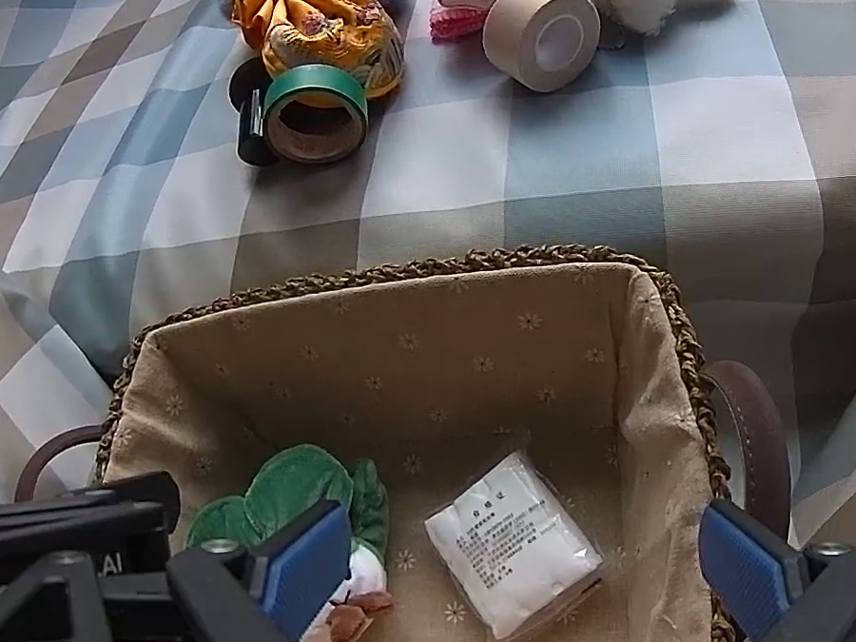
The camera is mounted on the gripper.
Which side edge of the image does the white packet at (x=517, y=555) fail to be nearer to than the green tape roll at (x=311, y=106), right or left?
left
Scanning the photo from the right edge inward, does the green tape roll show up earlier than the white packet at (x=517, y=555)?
no
